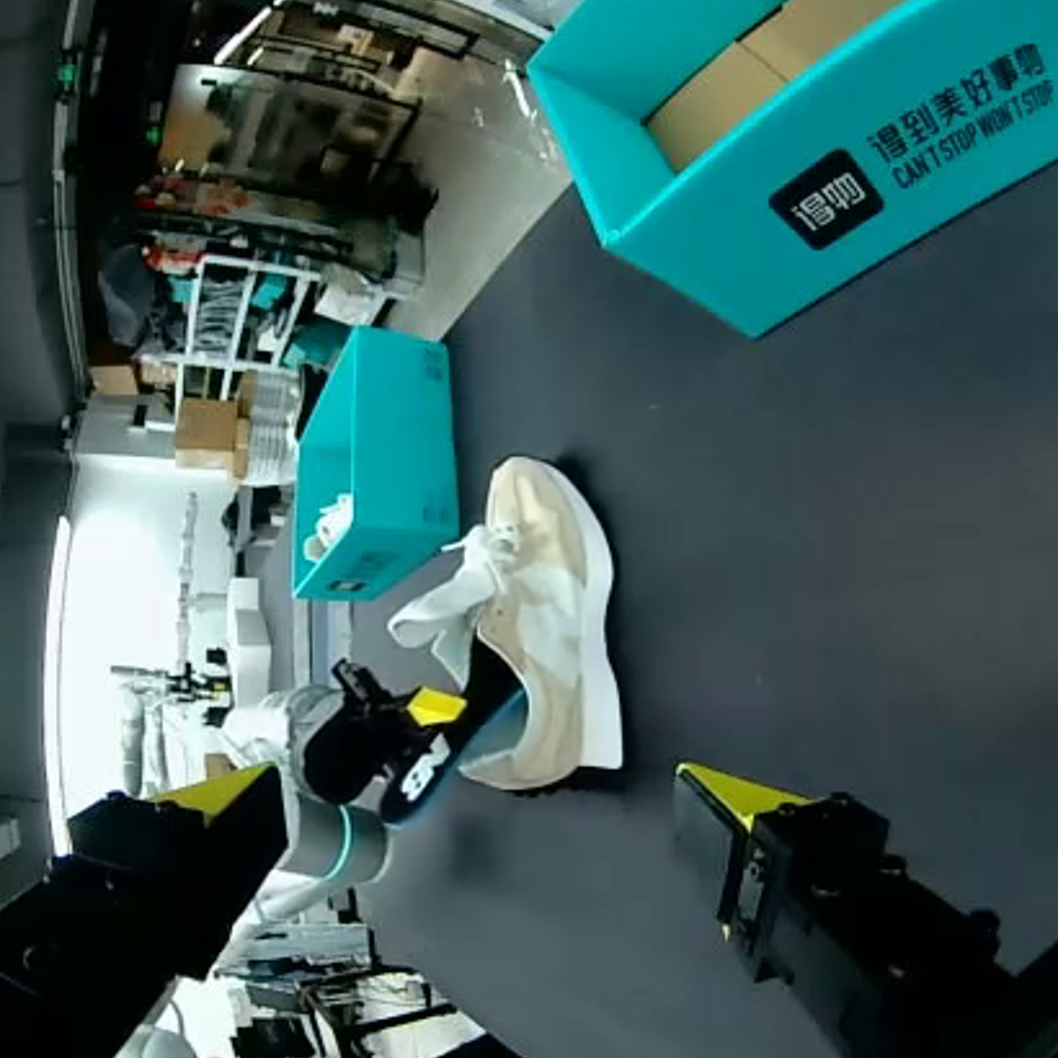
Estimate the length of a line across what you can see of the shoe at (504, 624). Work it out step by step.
Real size: about 16.4 cm
Edge pixels: (390, 630), (604, 619)
Size in pixels = sqrt((604 - 390)^2 + (630 - 619)^2) = 214 px
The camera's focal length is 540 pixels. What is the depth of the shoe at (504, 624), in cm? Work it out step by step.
Distance from the camera = focal length * real size / size in pixels = 540 * 16.4 / 214 = 41.4 cm
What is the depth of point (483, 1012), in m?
0.542
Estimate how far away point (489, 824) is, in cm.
56.6
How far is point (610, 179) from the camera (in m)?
0.268
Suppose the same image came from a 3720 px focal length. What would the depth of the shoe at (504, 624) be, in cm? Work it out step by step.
Distance from the camera = focal length * real size / size in pixels = 3720 * 16.4 / 214 = 285.1 cm
